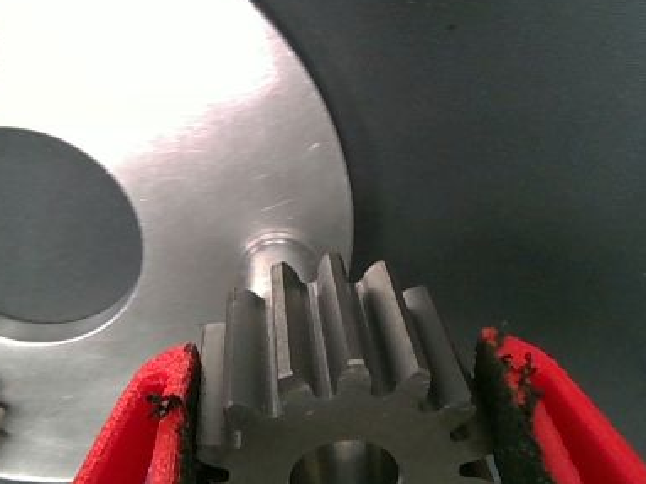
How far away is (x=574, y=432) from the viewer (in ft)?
0.254

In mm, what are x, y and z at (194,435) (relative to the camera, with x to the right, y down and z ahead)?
(-16, 24, 83)

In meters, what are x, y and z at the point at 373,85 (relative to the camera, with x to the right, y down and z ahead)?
(0.010, -0.032, 0.129)

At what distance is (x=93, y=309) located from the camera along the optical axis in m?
0.148

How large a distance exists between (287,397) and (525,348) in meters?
0.031

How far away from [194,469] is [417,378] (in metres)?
0.030

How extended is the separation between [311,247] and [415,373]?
6.0cm

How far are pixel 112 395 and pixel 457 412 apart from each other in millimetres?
96

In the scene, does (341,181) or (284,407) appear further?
(341,181)

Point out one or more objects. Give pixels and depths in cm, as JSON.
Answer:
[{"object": "smaller gear", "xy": [341, 437], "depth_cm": 8.6}]

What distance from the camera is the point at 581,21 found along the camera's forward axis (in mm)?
127

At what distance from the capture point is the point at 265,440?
8.4cm

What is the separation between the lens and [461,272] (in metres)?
0.153

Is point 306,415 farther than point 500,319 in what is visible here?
No

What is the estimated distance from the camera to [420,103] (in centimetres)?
13.2

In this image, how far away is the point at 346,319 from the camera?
0.288ft

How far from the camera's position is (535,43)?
128 millimetres

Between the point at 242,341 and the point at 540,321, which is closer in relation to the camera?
the point at 242,341
